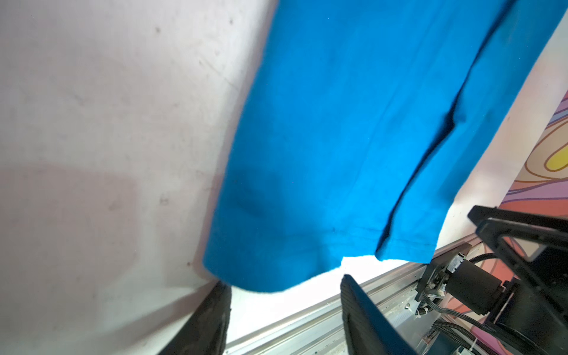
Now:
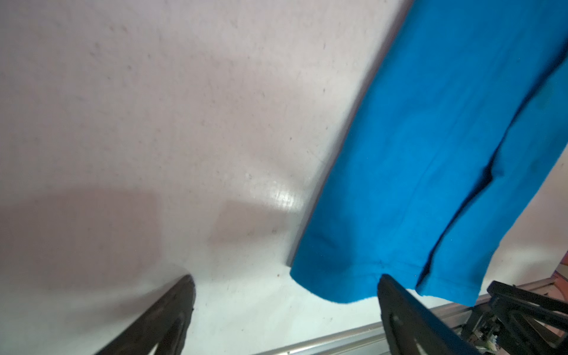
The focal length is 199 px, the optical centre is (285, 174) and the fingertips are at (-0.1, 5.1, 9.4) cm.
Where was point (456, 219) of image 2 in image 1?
[417, 174]
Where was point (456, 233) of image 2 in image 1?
[416, 190]
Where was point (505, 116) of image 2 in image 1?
[468, 50]
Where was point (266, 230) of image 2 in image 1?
[149, 200]
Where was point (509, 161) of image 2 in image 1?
[471, 105]
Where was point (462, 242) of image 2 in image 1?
[421, 201]
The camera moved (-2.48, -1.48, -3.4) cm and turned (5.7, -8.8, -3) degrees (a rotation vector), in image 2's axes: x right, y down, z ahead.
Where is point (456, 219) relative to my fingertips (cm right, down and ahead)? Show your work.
Same point in image 1: (417, 174)
Lens distortion: small, but non-square pixels can throw off triangulation
Depth by eye ~ 15.8 cm
Right of the camera ~ 13.6 cm
Down from the camera ~ 3.4 cm
Offset = (right, down, depth) - fingertips = (13.6, 3.4, 15.8) - (-0.1, 5.1, 9.4) = (13.7, -1.7, 6.4) cm
Between the fingers? no
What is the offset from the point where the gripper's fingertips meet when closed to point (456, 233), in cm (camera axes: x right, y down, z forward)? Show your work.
Same point in image 1: (416, 190)
Lens distortion: small, but non-square pixels can throw off triangulation
Depth by eye ~ 16.5 cm
Right of the camera ~ 14.2 cm
Down from the camera ~ 4.6 cm
Offset = (right, down, depth) - fingertips = (14.2, 4.6, 16.5) - (-0.1, 5.1, 9.4) = (14.3, -0.5, 7.1) cm
Between the fingers? no
